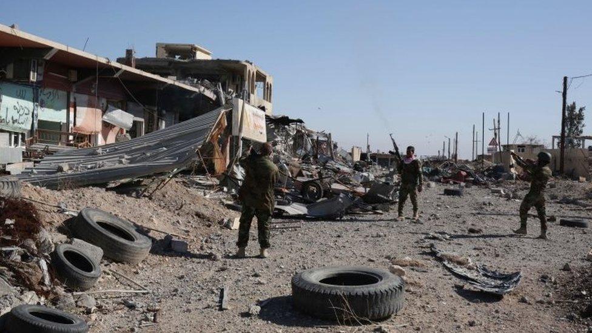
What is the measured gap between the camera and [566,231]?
12.8 meters

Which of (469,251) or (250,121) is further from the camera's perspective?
(250,121)

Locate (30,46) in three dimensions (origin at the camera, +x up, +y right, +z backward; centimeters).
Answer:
(314, -694, -1505)

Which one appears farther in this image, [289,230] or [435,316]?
[289,230]

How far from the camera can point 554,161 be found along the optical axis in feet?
133

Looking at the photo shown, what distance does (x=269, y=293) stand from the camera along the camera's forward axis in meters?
6.39

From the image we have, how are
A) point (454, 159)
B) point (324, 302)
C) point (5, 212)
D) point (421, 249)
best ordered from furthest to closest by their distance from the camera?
1. point (454, 159)
2. point (421, 249)
3. point (5, 212)
4. point (324, 302)

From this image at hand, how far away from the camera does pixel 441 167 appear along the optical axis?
4378 centimetres

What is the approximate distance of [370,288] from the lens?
5.54m

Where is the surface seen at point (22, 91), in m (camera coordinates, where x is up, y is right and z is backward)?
(1.97, -7.22, -15.19)

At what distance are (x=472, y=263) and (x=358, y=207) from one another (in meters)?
6.68

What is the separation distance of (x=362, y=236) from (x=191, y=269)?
13.4 feet

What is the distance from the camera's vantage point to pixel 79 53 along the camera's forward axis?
1619cm

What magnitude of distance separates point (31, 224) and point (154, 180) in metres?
4.39

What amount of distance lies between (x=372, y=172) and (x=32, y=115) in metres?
25.1

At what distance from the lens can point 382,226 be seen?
1229 cm

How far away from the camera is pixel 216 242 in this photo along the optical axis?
962cm

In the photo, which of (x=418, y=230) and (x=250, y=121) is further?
(x=250, y=121)

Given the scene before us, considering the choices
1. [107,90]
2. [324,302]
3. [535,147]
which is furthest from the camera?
[535,147]

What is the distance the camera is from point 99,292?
20.1 ft

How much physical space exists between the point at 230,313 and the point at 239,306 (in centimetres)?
25

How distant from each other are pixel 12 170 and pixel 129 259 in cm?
542

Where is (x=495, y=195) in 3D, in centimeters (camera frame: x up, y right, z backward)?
(-119, 816, -2353)
